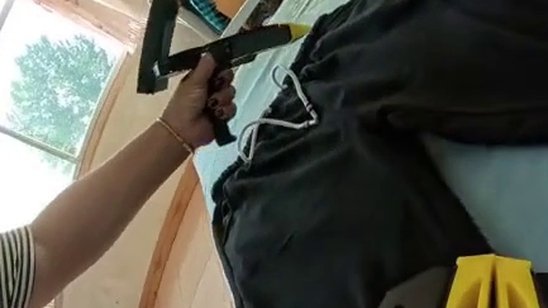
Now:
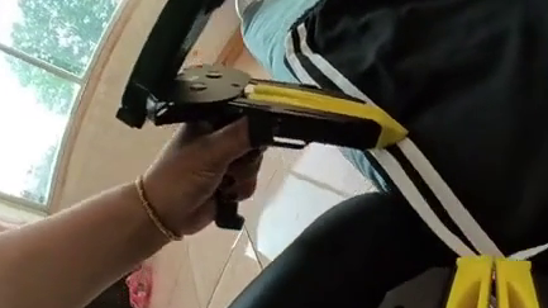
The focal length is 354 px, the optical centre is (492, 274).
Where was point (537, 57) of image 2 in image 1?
[327, 269]
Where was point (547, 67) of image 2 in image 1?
[331, 281]
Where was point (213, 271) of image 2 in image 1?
out of view
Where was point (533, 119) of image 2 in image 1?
out of view
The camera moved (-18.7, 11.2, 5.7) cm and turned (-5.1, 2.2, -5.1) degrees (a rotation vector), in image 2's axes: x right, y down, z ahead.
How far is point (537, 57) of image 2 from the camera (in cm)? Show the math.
Same point in image 1: (327, 269)
Lens distortion: too large to triangulate
Estimated depth ≈ 22.7 cm
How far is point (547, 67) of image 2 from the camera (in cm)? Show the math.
Same point in image 1: (331, 281)
Lens distortion: too large to triangulate
Estimated depth ≈ 22.2 cm
